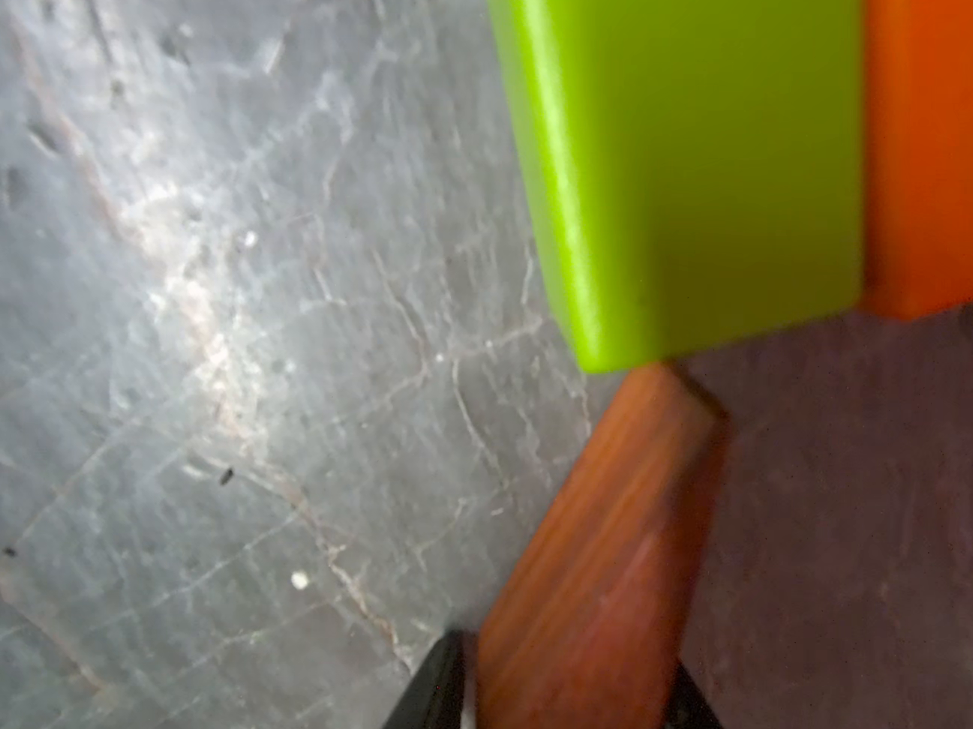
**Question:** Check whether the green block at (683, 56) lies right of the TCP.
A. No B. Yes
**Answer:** B

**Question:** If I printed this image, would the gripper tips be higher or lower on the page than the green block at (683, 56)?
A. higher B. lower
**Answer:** B

